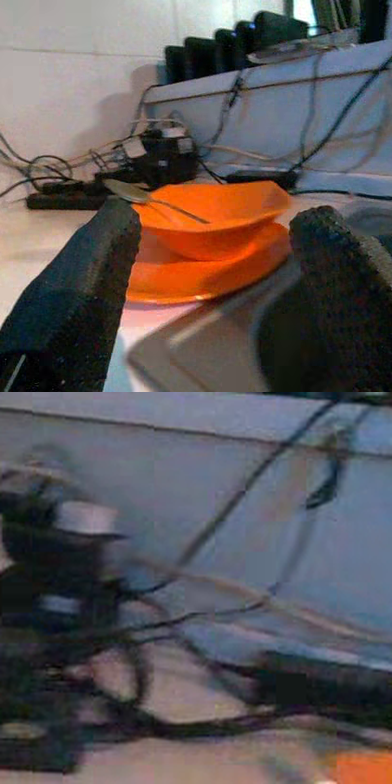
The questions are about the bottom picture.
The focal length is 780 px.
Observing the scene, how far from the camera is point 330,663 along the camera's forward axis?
64.6cm

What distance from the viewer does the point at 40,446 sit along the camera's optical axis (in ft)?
2.416

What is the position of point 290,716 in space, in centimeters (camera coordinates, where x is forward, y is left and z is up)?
(59.4, -7.0, -9.8)

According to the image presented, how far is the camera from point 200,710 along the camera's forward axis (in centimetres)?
58.3

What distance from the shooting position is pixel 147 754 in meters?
0.504

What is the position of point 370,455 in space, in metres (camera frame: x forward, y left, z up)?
(0.619, -0.132, 0.101)

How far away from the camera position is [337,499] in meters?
0.635

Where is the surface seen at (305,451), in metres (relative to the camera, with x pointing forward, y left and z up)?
(0.635, -0.085, 0.108)

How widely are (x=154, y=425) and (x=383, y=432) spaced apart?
19.2 cm

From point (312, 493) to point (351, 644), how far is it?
0.126 metres

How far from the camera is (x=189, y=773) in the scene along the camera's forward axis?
491mm

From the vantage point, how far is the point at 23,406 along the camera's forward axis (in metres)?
0.723

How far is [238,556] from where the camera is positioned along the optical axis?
673mm

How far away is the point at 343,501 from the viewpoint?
24.92 inches

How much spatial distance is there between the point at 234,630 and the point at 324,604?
8.0 cm
